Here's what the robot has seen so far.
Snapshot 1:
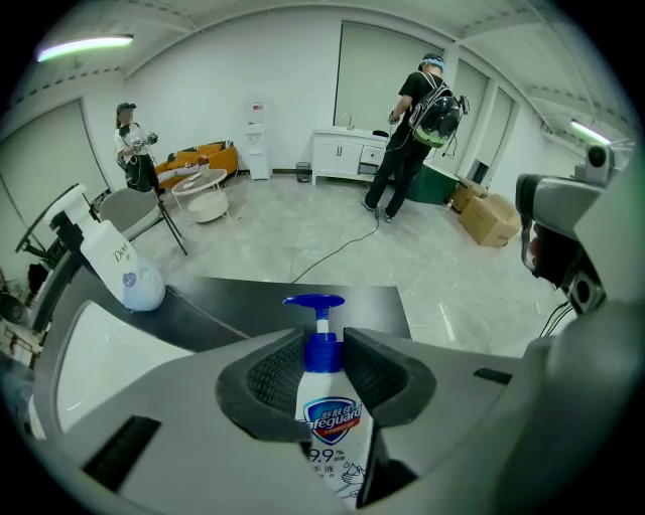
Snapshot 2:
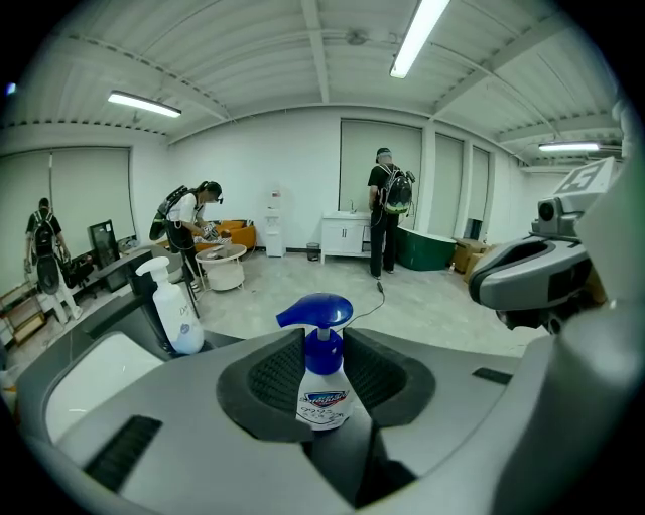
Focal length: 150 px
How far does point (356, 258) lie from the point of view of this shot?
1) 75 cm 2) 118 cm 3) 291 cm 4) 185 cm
3

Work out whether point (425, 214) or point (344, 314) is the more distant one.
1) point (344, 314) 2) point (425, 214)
2

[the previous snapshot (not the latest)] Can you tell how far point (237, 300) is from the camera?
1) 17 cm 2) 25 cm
1

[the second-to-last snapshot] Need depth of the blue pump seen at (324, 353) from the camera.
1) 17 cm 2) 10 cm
2

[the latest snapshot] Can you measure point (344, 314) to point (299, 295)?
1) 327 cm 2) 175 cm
2

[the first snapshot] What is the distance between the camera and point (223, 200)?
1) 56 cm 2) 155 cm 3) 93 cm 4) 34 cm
2

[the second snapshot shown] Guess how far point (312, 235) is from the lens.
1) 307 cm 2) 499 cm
1

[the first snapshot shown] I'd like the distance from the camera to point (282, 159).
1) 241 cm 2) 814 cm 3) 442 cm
1

